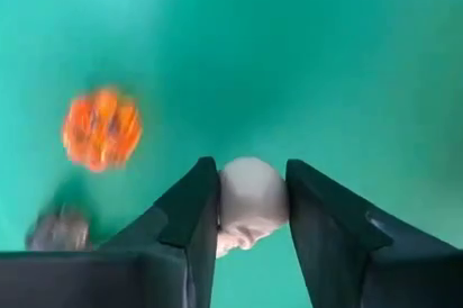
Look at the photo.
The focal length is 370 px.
Input: how far is the hand from the whitish skull trinket at (251, 197) at the finger tips
I need it in metres. Reply in plain English.
Output: The whitish skull trinket at (251, 197) sits 0.016 m from the gripper's fingertips.
